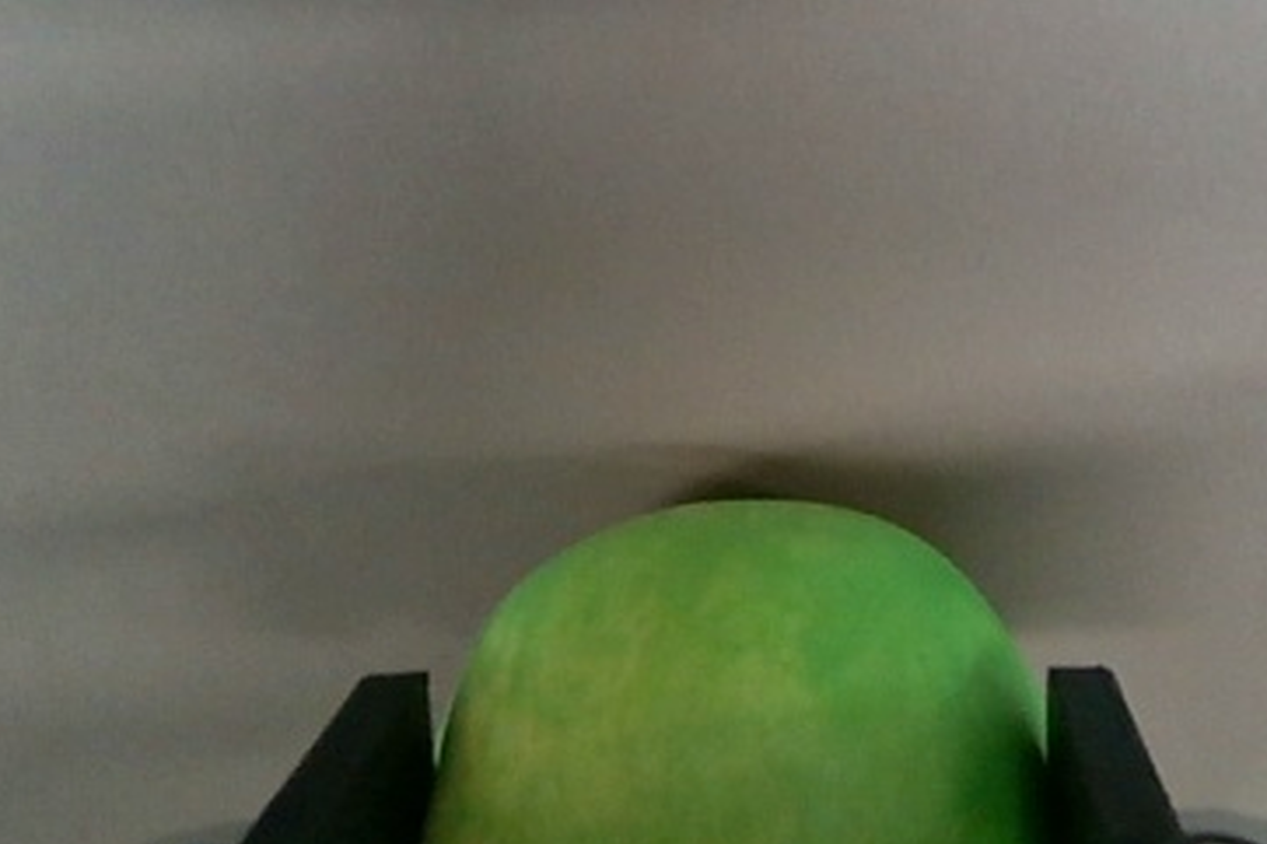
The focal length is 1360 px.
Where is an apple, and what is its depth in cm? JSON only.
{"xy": [736, 814], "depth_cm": 12.3}
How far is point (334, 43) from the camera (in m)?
0.15
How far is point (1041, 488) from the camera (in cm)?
17.8
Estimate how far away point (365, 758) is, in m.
0.13
